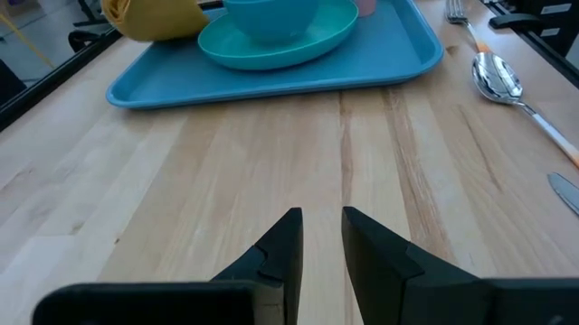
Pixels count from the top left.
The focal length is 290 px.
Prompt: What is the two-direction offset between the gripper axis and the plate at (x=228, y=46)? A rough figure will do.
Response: left 12 cm, up 8 cm

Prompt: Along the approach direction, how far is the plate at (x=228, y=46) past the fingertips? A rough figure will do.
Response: ~43 cm

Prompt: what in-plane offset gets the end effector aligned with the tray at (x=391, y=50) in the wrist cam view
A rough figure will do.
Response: right 13 cm, up 7 cm

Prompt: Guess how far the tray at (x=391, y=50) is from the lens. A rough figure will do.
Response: ~40 cm

